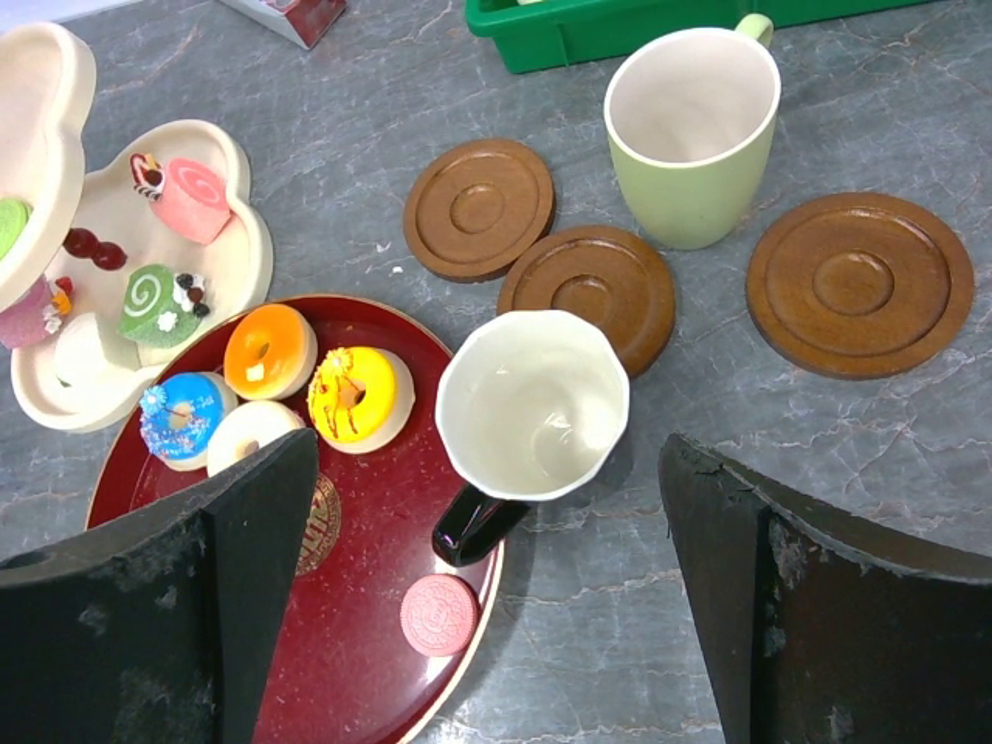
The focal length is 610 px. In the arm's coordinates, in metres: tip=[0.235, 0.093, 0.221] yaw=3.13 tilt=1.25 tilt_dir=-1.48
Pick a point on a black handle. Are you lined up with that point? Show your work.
Black handle: pixel (476, 520)
Going straight down, the gripper lands at: (603, 529)
Error right in the picture ≈ -0.042 m
Error up in the picture ≈ -0.002 m
Picture right, in the arm's axes = (cos(yaw), sin(yaw)) = (cos(3.13), sin(3.13)) = (-1.000, 0.012)
Picture up, in the arm's axes = (-sin(yaw), cos(yaw)) = (-0.012, -1.000)
Move = error right × picture right + error up × picture up = -0.042 × (-1.000, 0.012) + (-0.002) × (-0.012, -1.000) = (0.042, 0.001) m
Goal = tip + move = (0.235, 0.093) + (0.042, 0.001) = (0.277, 0.094) m
Length of the move = √(0.042² + 0.001²) = 0.042 m
Lined up (within 0.02 m)? 0.042 ≥ 0.02, so no
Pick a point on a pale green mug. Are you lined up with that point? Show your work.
Pale green mug: pixel (690, 107)
Going straight down, the gripper lands at: (603, 529)
Error right in the picture ≈ 0.074 m
Error up in the picture ≈ 0.221 m
Picture right, in the arm's axes = (cos(yaw), sin(yaw)) = (cos(3.13), sin(3.13)) = (-1.000, 0.012)
Picture up, in the arm's axes = (-sin(yaw), cos(yaw)) = (-0.012, -1.000)
Move = error right × picture right + error up × picture up = 0.074 × (-1.000, 0.012) + 0.221 × (-0.012, -1.000) = (-0.077, -0.220) m
Goal = tip + move = (0.235, 0.093) + (-0.077, -0.220) = (0.158, -0.127) m
Length of the move = √((-0.077)² + (-0.220)²) = 0.233 m
Lined up (within 0.02 m)? 0.233 ≥ 0.02, so no
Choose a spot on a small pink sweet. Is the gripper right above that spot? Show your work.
Small pink sweet: pixel (439, 613)
Going straight down, the gripper lands at: (603, 529)
Error right in the picture ≈ -0.095 m
Error up in the picture ≈ -0.043 m
Picture right, in the arm's axes = (cos(yaw), sin(yaw)) = (cos(3.13), sin(3.13)) = (-1.000, 0.012)
Picture up, in the arm's axes = (-sin(yaw), cos(yaw)) = (-0.012, -1.000)
Move = error right × picture right + error up × picture up = -0.095 × (-1.000, 0.012) + (-0.043) × (-0.012, -1.000) = (0.096, 0.042) m
Goal = tip + move = (0.235, 0.093) + (0.096, 0.042) = (0.331, 0.135) m
Length of the move = √(0.096² + 0.042²) = 0.105 m
Lined up (within 0.02 m)? 0.105 ≥ 0.02, so no
